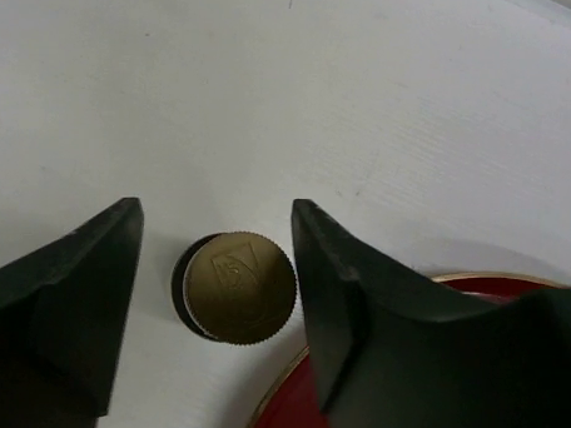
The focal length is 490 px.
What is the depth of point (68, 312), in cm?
8.6
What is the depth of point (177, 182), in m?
0.280
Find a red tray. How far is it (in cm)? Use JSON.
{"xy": [287, 424], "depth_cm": 24.9}
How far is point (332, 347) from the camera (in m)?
0.087
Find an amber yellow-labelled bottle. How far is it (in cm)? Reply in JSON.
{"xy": [239, 285], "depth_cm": 12.3}
